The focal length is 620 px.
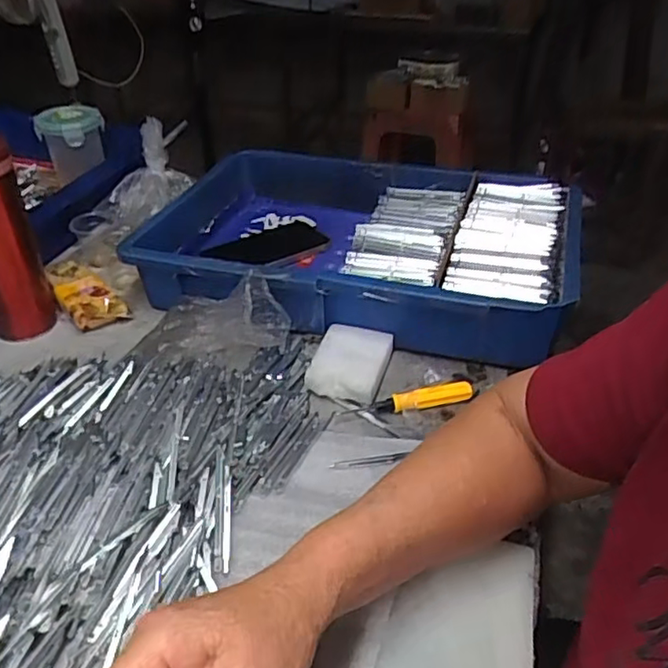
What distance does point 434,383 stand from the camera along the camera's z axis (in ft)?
1.681

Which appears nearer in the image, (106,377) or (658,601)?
(658,601)

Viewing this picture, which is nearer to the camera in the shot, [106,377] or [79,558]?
[79,558]

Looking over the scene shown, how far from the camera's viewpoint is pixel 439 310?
1.700 ft

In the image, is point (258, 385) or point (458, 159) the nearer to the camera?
point (258, 385)

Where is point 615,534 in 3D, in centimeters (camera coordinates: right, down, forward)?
(13.7, 9.8, 30.3)

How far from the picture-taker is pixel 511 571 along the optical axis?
385 millimetres

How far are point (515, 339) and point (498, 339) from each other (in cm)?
1.4

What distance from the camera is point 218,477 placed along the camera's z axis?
0.439 metres

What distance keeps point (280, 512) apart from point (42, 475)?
0.161 meters

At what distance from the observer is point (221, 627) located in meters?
0.243

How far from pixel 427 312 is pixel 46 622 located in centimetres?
34.7

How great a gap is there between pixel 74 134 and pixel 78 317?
11.47 inches

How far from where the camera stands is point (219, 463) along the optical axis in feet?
1.460

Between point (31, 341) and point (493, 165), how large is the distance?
147.3cm

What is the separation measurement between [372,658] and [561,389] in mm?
180

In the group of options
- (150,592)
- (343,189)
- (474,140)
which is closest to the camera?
(150,592)

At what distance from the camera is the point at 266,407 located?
497 millimetres

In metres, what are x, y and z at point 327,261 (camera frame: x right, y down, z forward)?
(-0.007, -0.081, 0.699)

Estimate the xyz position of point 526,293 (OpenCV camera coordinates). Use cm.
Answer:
(16.3, -3.4, 53.0)

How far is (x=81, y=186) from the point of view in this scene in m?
0.719

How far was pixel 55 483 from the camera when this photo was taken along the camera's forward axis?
0.404m

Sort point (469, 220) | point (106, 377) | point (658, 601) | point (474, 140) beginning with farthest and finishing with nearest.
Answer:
point (474, 140), point (469, 220), point (106, 377), point (658, 601)
